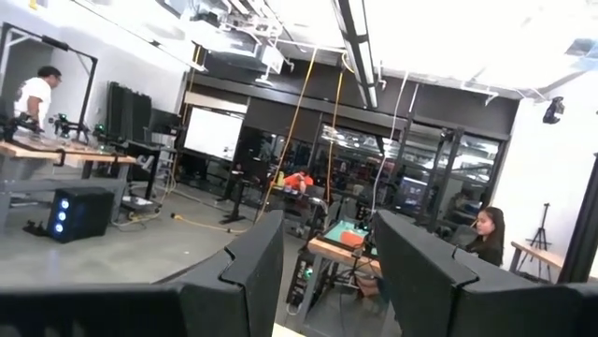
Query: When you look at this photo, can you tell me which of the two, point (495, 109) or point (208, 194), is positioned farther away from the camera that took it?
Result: point (208, 194)
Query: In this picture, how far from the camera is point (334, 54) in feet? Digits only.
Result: 15.5
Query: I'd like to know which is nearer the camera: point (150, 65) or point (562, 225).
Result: point (562, 225)
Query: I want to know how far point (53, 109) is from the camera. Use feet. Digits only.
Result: 10.9
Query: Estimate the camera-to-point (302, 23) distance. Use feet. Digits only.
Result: 12.6
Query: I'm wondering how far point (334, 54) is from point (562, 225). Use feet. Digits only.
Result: 12.8
